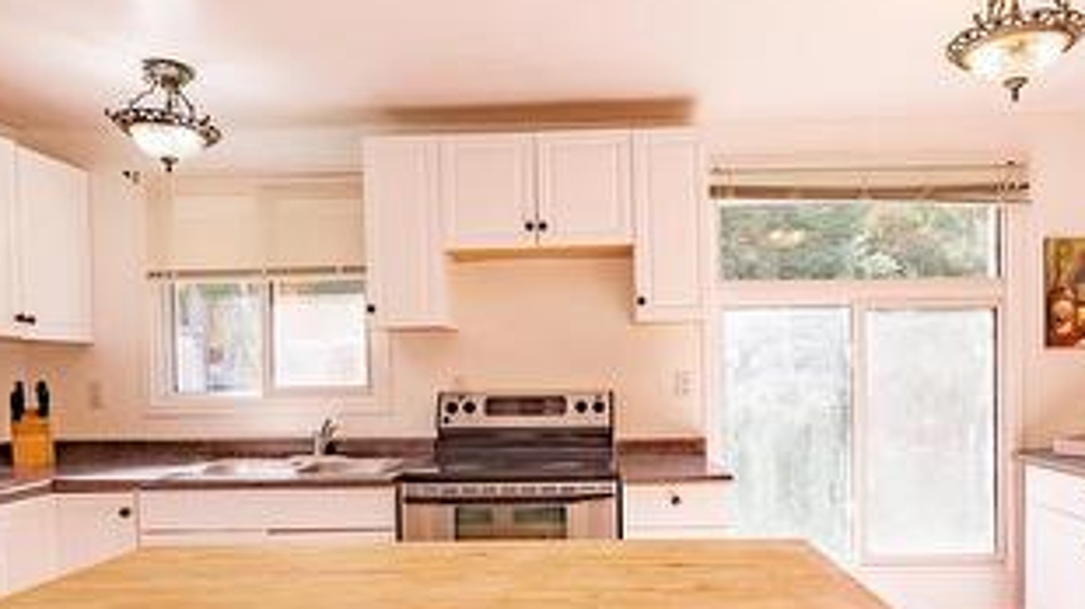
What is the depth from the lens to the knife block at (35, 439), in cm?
326.0
